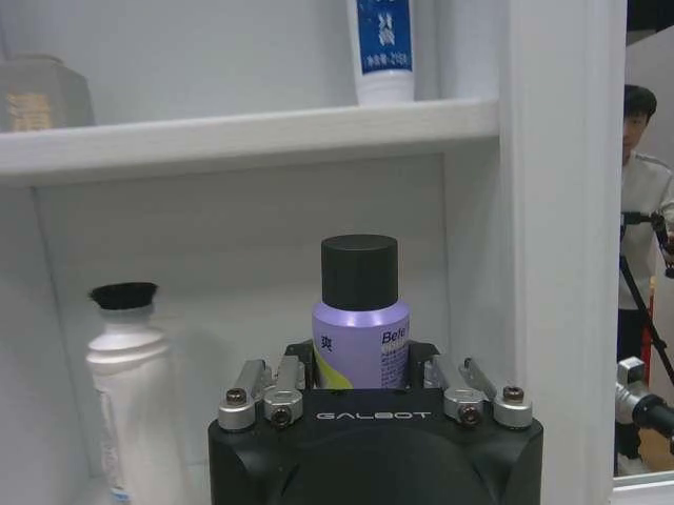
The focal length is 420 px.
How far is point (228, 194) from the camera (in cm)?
27.8
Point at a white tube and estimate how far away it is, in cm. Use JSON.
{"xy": [380, 49], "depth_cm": 22.1}
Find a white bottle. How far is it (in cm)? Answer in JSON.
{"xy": [129, 405], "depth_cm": 20.6}
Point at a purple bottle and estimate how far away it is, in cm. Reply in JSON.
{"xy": [361, 340], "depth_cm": 17.7}
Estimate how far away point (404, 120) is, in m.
0.183
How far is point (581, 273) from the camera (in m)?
0.179
